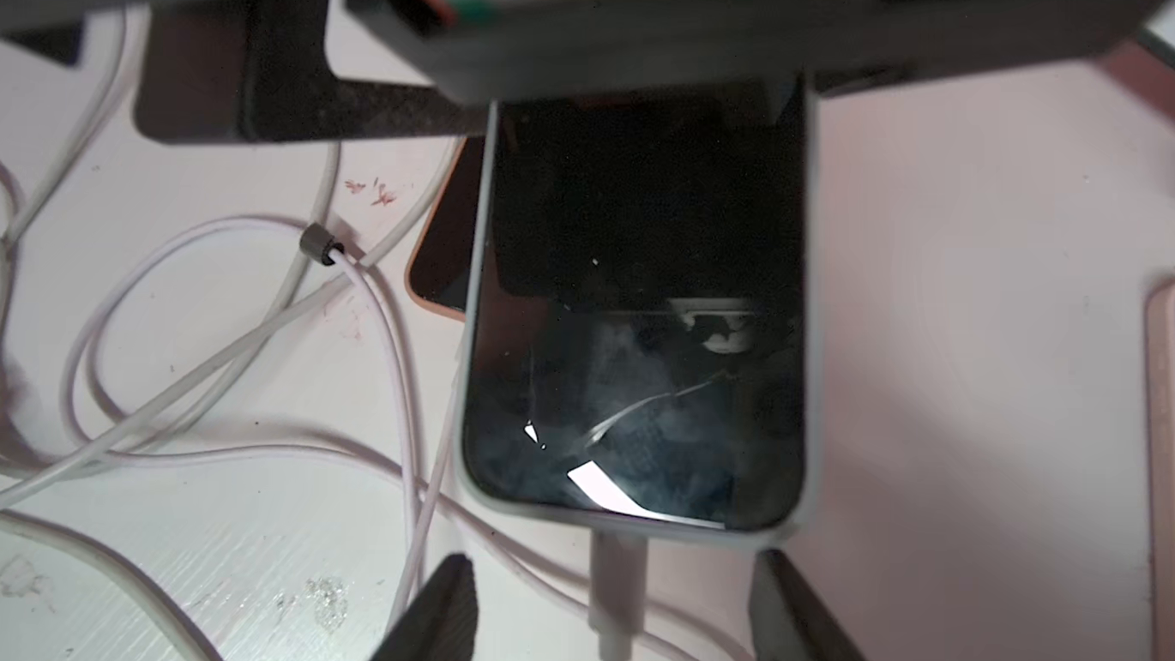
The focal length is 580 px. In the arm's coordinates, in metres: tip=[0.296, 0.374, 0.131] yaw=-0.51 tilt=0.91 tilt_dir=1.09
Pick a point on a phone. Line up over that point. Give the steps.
Phone: pixel (641, 323)
Spot straight below the gripper: (618, 574)
Error right in the picture ~ 0.005 m
Error up in the picture ~ 0.044 m
Picture right, in the arm's axes = (cos(yaw), sin(yaw)) = (cos(-0.51), sin(-0.51)) = (0.873, -0.488)
Picture up, in the arm's axes = (-sin(yaw), cos(yaw)) = (0.488, 0.873)
Move = error right * picture right + error up * picture up = 0.005 * (0.873, -0.488) + 0.044 * (0.488, 0.873) = (0.026, 0.036) m
New position = tip + move = (0.296, 0.374) + (0.026, 0.036) = (0.322, 0.410) m
Distance to move = sqrt(0.026**2 + 0.036**2) = 0.044 m
Lined up to begin with (within 0.02 m)? 0.044 >= 0.02, so no
